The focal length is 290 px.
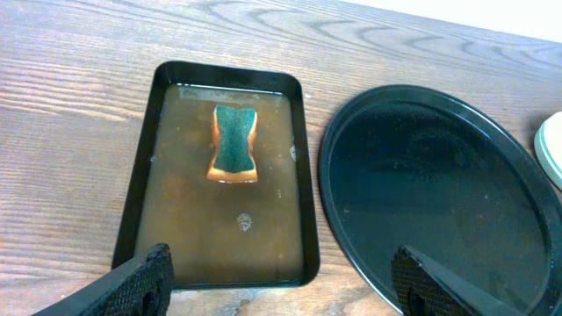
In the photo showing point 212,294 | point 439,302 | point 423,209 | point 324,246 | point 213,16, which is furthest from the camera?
point 213,16

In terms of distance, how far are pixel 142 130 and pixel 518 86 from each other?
0.681 metres

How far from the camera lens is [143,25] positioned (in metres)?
0.433

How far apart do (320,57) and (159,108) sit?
0.901 feet

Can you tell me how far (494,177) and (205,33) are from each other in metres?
0.498

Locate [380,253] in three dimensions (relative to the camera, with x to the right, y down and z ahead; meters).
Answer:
(0.112, 0.109, 0.327)

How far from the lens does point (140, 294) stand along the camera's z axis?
0.253 ft

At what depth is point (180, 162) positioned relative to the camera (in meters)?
0.336

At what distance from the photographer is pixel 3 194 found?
28.2cm

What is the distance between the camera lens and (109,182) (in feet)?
1.013

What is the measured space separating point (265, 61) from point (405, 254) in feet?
1.353

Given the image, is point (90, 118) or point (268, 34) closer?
point (90, 118)

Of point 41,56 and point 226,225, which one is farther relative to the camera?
point 41,56

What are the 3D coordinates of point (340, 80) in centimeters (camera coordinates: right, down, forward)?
(9.3, -12.8, 46.5)

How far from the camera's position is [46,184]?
29.5cm

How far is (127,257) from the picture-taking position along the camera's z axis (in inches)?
10.47

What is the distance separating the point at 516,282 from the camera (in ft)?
1.127
